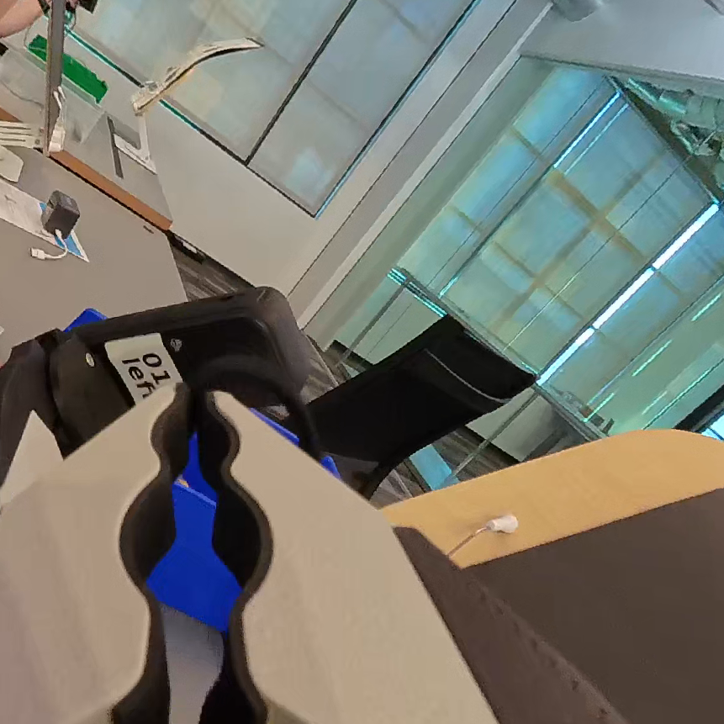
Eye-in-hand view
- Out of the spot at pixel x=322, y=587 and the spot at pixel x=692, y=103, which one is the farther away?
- My answer is the spot at pixel x=692, y=103.
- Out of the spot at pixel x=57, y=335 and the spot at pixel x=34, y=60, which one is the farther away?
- My answer is the spot at pixel x=34, y=60.
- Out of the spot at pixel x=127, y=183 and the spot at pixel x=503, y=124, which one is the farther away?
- My answer is the spot at pixel x=503, y=124.
